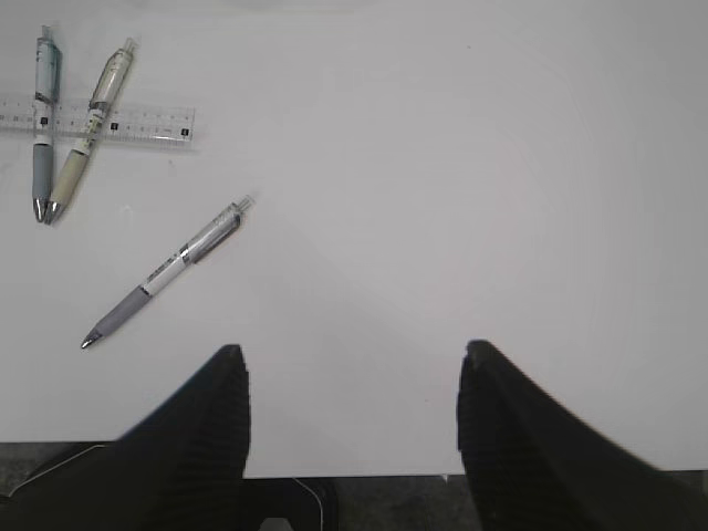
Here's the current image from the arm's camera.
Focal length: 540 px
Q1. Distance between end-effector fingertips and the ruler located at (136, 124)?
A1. 33.2 cm

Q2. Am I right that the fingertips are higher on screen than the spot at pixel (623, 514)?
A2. yes

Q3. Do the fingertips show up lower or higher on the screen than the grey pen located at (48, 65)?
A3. lower

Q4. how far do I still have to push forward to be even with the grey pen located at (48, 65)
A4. 32.2 cm

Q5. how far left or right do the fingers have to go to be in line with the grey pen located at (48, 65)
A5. left by 21.3 cm

